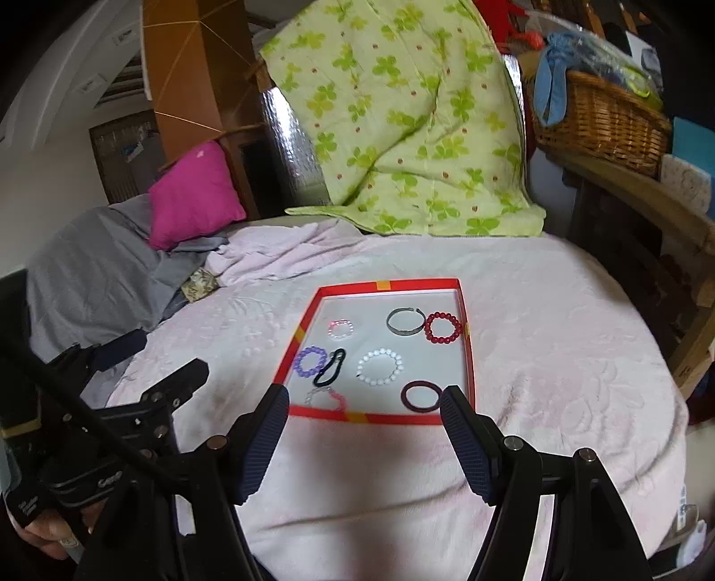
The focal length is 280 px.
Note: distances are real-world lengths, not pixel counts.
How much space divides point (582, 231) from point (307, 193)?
3.854 ft

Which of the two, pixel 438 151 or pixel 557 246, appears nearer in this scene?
pixel 557 246

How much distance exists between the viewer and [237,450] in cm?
7.0

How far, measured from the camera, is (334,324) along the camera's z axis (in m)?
0.47

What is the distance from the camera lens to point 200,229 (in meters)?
0.80

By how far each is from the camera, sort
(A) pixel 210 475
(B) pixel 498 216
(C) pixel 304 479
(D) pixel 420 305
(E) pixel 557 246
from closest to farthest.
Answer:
1. (A) pixel 210 475
2. (C) pixel 304 479
3. (D) pixel 420 305
4. (E) pixel 557 246
5. (B) pixel 498 216

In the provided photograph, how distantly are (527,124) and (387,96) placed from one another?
487mm

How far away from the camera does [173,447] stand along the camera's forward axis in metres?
0.09

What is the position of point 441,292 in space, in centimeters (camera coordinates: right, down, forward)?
(14.1, -4.0, 48.0)

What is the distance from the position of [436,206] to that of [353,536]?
826 millimetres

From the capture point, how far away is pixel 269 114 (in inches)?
34.40

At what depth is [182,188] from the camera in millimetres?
745

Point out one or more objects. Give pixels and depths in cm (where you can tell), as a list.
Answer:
- red-rimmed tray [389,284]: 50.0 cm
- red bead bracelet [442,328]
- metal cuff [404,322]: 44.3 cm
- dark red bangle [422,395]

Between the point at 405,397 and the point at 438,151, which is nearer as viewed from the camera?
the point at 405,397

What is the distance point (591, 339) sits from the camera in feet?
1.10

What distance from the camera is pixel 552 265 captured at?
0.50 meters

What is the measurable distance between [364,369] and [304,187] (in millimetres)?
963

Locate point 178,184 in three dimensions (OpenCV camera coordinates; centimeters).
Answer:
(-66.7, -47.4, 74.6)
